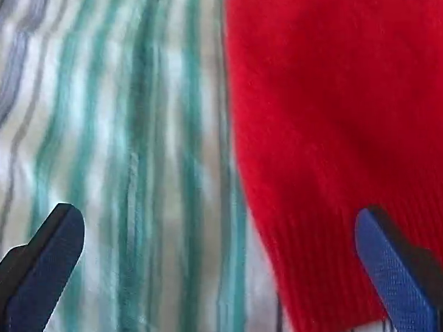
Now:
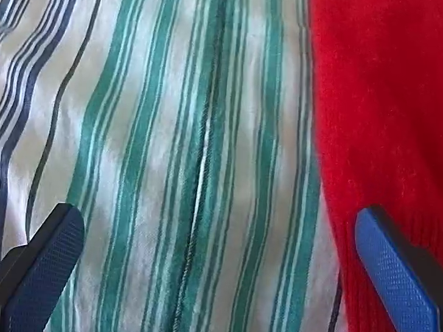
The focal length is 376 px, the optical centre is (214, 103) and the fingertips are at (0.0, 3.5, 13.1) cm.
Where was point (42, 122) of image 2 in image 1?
[3, 177]
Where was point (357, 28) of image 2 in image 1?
[267, 38]
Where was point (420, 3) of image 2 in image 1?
out of view
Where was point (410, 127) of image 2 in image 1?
[325, 122]
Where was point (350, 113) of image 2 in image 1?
[260, 121]
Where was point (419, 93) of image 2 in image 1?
[333, 86]
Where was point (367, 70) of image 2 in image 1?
[276, 76]
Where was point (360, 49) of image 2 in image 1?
[270, 58]
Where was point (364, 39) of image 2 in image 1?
[273, 46]
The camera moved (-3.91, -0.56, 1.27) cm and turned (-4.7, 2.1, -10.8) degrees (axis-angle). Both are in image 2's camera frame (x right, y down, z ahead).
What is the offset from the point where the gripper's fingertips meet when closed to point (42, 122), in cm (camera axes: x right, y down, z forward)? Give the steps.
Same point in image 1: (3, 177)
Lens distortion: too large to triangulate
Depth ≈ 13.9 cm
Right of the camera ≈ -6.9 cm
Down from the camera ≈ 0.7 cm
Offset = (right, down, depth) - fingertips = (-6.9, 0.7, 13.9) - (0.0, 3.5, 13.1) = (-6.9, -2.8, 0.8) cm
Would the fingertips close on that exact spot? no
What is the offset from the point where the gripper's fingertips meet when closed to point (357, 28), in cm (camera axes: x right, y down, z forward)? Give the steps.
Same point in image 1: (267, 38)
Lens distortion: too large to triangulate
Depth ≈ 16.5 cm
Right of the camera ≈ 6.7 cm
Down from the camera ≈ -3.5 cm
Offset = (right, down, depth) - fingertips = (6.7, -3.5, 16.5) - (0.0, 3.5, 13.1) = (6.7, -7.0, 3.4) cm
Would the fingertips close on that exact spot? no
